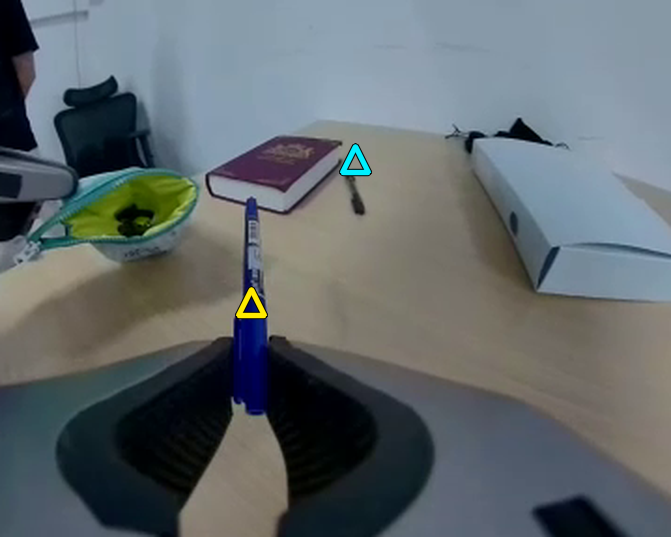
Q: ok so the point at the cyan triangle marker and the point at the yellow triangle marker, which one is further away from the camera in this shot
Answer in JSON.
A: {"value": "point at the cyan triangle marker"}
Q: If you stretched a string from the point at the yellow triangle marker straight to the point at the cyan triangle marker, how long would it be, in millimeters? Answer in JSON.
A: {"value_mm": 486}
